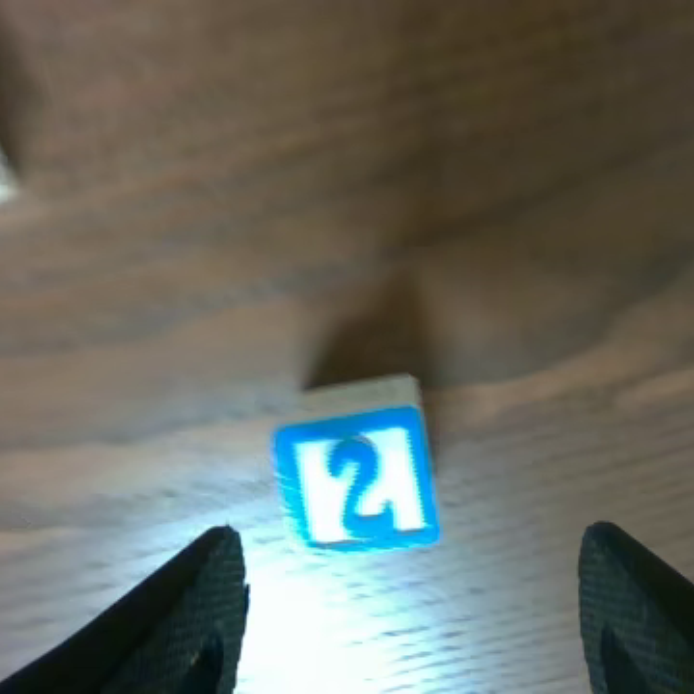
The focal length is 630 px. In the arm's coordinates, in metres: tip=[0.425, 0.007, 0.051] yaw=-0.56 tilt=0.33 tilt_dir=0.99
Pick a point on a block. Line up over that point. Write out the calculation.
Block: at (351, 452)
Going straight down, the gripper lands at: (401, 504)
Offset right in the image ≈ -0.010 m
Offset up in the image ≈ 0.012 m
Image right, in the arm's axes = (cos(yaw), sin(yaw)) = (cos(-0.56), sin(-0.56)) = (0.847, -0.531)
Image up, in the arm's axes = (-sin(yaw), cos(yaw)) = (0.531, 0.847)
Move = offset right * image right + offset up * image up = -0.010 * (0.847, -0.531) + 0.012 * (0.531, 0.847) = (-0.002, 0.015) m
Target = tip + move = (0.425, 0.007) + (-0.002, 0.015) = (0.423, 0.022) m
Length of the move = sqrt((-0.002)^2 + 0.015^2) = 0.015 m
Lined up already (within 0.02 m)? 0.015 < 0.02, so yes
